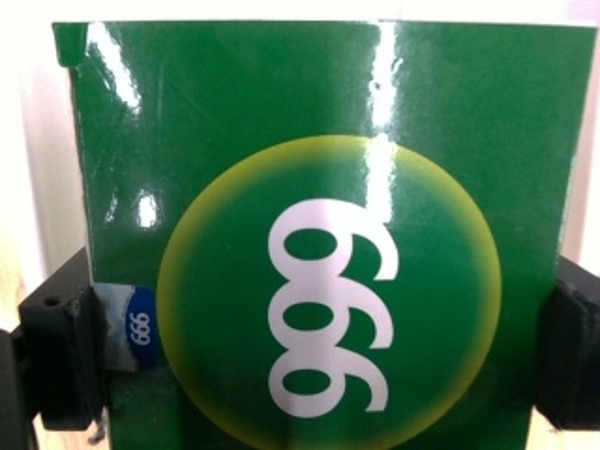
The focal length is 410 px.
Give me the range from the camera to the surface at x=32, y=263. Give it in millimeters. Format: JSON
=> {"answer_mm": 225}
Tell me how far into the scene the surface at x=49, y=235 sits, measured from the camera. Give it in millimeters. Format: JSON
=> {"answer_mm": 223}
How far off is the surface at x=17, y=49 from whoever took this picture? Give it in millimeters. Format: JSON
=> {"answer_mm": 200}
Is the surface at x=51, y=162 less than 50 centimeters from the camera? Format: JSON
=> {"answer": true}
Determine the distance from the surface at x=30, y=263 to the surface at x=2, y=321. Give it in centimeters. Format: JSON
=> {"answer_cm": 4.1}
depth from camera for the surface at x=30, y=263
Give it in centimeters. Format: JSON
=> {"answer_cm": 22.5}
